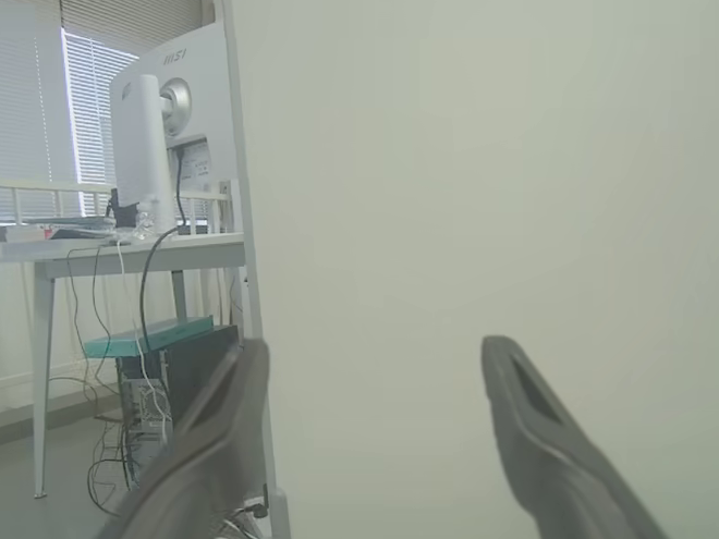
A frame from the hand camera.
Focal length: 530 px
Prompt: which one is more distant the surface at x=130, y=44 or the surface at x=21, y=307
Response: The surface at x=130, y=44

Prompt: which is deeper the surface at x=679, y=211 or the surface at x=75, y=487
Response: The surface at x=75, y=487

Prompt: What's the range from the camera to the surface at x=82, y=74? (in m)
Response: 2.47 m

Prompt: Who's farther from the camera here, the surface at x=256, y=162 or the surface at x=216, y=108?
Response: The surface at x=216, y=108

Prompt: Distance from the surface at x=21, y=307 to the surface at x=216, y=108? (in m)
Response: 1.48 m

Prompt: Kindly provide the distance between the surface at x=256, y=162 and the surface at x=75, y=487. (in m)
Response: 1.31 m

